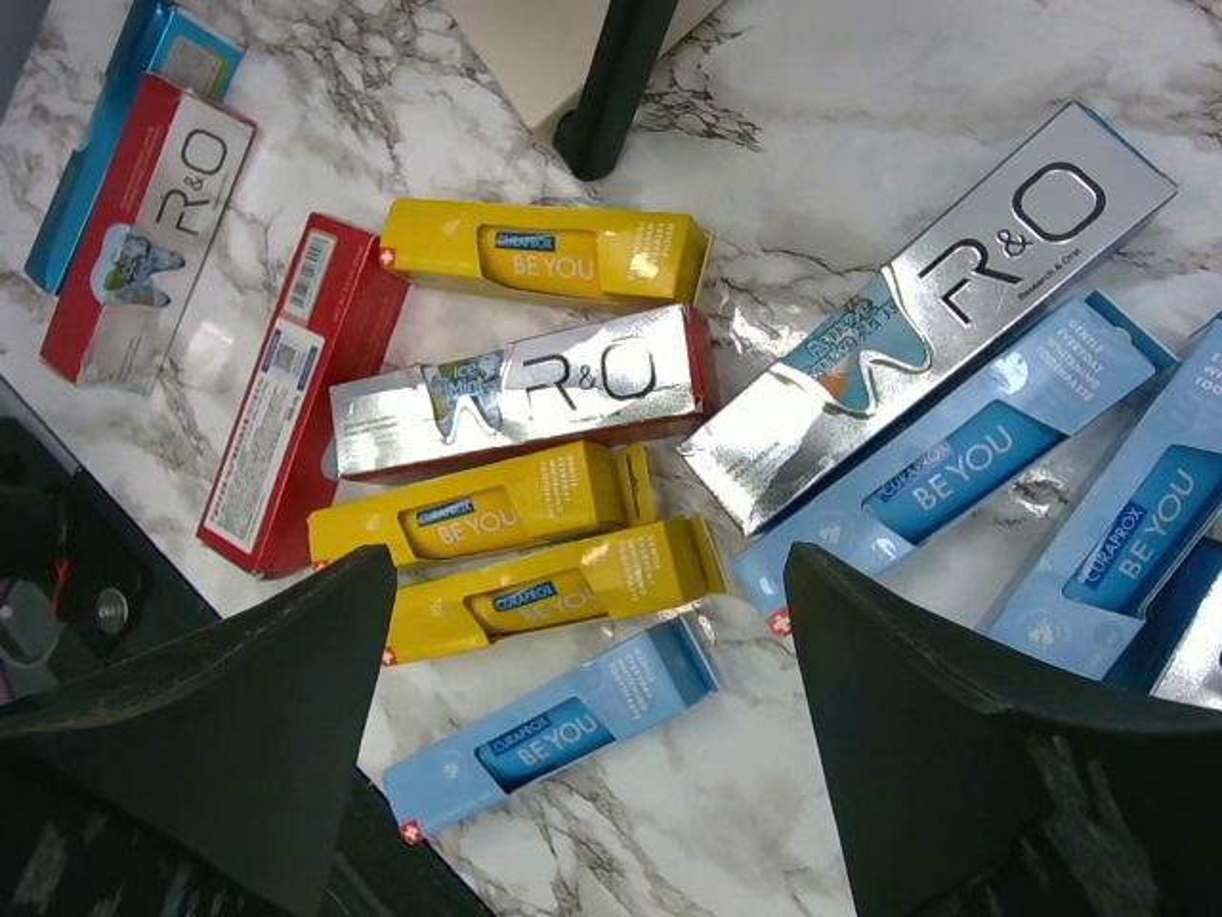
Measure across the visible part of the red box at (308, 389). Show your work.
True size ≈ 18.4 cm
Opposite edges: (245, 568), (365, 231)
Apparent size = √((365 − 245)² + (568 − 231)²) = 358 px
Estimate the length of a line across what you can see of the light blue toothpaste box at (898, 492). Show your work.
True size ≈ 16.7 cm
Opposite edges: (751, 600), (1133, 323)
Apparent size = √((1133 − 751)² + (600 − 323)²) = 472 px
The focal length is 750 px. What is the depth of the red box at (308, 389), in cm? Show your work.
Distance = focal length × true size ÷ apparent size = 750 × 18.4 ÷ 358 = 38.5 cm
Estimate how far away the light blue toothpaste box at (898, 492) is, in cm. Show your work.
Distance = focal length × true size ÷ apparent size = 750 × 16.7 ÷ 472 = 26.5 cm
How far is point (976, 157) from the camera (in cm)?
30.1
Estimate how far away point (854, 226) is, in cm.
31.8
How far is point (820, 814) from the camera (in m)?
0.31
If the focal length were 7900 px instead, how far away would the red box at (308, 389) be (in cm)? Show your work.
Distance = focal length × true size ÷ apparent size = 7900 × 18.4 ÷ 358 = 406.0 cm
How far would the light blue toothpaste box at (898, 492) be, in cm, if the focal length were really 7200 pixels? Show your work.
Distance = focal length × true size ÷ apparent size = 7200 × 16.7 ÷ 472 = 254.7 cm
